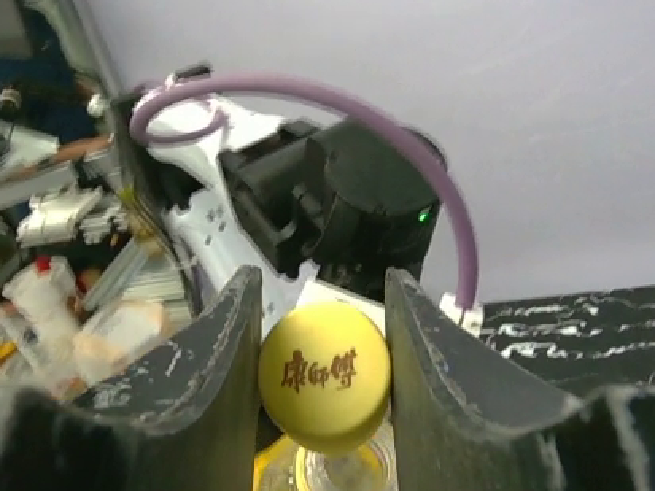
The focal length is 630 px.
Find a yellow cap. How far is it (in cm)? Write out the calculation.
Position in the image: (325, 359)
Edges: (325, 302), (325, 452)
Apparent span = 452 - 302 = 150 px
Actual span: about 2.9 cm
Distance = focal length * actual span / apparent span = 630 * 2.9 / 150 = 12.2 cm
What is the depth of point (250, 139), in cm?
41.1
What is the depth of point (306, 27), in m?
0.775
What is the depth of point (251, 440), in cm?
10.6
